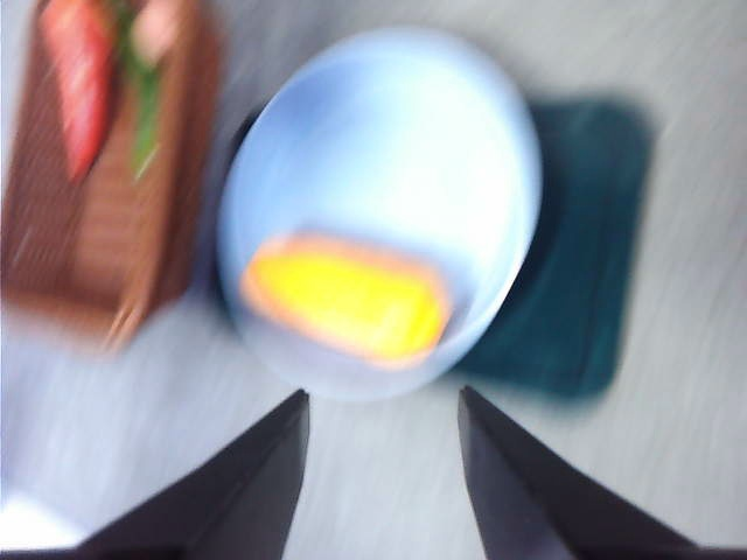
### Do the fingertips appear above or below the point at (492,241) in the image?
below

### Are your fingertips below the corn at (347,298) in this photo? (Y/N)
Y

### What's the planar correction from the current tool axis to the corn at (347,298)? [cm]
1.9 cm left; 3.7 cm down

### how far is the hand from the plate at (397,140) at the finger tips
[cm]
22.3 cm

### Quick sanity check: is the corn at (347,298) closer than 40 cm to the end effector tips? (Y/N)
Y

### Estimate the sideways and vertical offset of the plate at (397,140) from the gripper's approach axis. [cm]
0.8 cm right; 3.5 cm up

